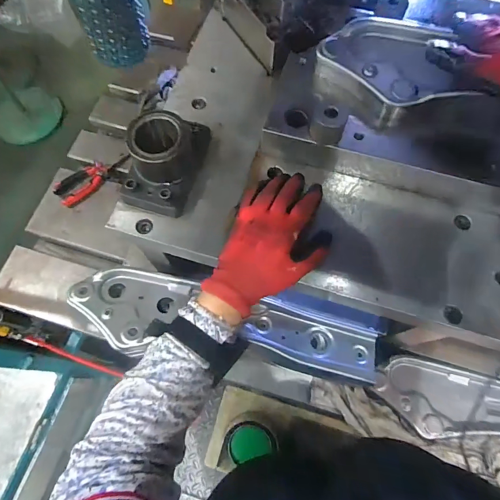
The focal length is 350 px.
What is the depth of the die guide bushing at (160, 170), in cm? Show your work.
Opposite edges: (174, 113), (145, 210)
Real size ~ 12.4 cm
Size in pixels = sqrt((174 - 145)**2 + (210 - 113)**2) = 101 px
Distance = focal length * real size / size in pixels = 350 * 12.4 / 101 = 43.0 cm
